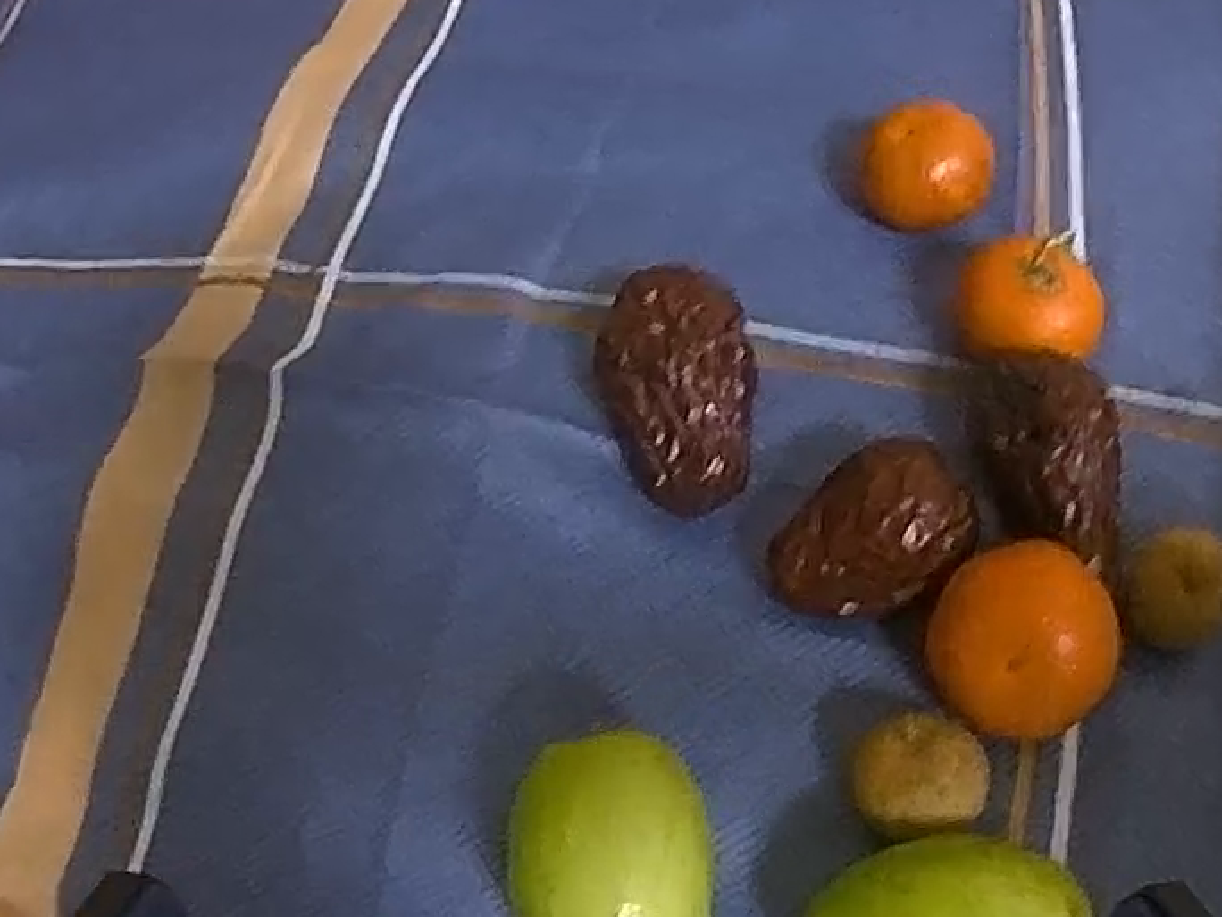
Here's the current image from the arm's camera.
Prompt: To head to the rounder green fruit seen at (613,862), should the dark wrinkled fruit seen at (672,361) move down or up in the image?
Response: Down.

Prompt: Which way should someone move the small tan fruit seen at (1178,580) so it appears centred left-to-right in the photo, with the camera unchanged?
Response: Left.

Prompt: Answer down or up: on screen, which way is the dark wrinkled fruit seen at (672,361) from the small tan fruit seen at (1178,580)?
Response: Up.

